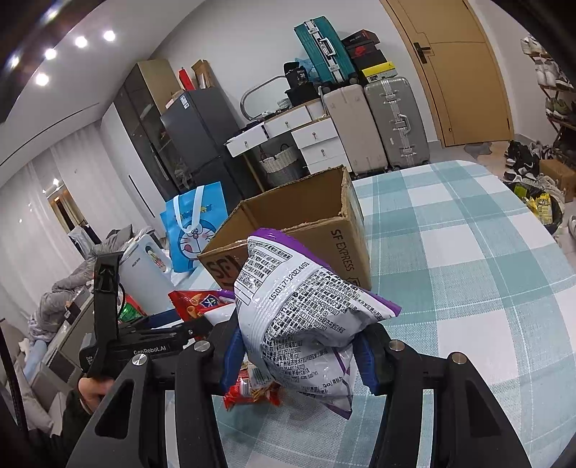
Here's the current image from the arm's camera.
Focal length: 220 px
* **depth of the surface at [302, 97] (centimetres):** 184.7
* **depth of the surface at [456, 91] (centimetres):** 174.6
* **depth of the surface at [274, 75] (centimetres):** 214.2
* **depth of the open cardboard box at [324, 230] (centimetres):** 23.0
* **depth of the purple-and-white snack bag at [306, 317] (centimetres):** 8.8
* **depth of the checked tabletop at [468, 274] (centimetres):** 22.0
